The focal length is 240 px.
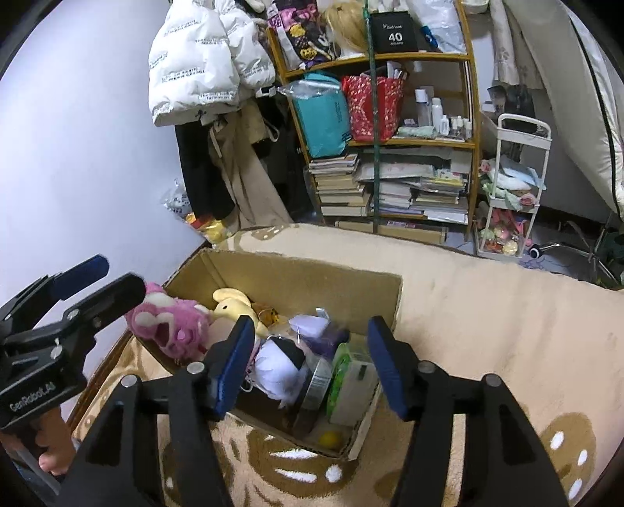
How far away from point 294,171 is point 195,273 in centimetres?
88.6

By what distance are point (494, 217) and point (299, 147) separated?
902 mm

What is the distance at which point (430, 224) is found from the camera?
944 mm

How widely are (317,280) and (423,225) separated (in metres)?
0.888

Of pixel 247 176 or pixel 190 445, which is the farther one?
pixel 247 176

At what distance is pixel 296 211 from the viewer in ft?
3.841

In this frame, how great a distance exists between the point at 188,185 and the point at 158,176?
0.711 ft

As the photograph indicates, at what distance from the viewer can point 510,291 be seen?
0.816 feet

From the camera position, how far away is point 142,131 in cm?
78.6

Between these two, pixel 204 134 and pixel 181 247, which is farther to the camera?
pixel 181 247

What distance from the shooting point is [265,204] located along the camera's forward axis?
105.7 cm

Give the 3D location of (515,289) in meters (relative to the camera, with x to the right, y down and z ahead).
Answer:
(0.291, 0.044, 0.247)

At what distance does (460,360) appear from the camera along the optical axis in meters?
0.211

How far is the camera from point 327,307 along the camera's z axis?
252 mm

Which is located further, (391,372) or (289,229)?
(289,229)

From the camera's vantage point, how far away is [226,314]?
0.895 feet

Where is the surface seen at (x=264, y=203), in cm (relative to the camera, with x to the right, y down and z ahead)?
(-20.7, -24.8, 105.4)

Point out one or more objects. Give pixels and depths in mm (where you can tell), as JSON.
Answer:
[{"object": "pink plush bear", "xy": [168, 324], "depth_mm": 162}, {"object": "small yellow ball", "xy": [330, 438]}, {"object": "open cardboard box", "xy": [308, 281], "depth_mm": 237}, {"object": "yellow plush", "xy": [234, 304], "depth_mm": 286}]
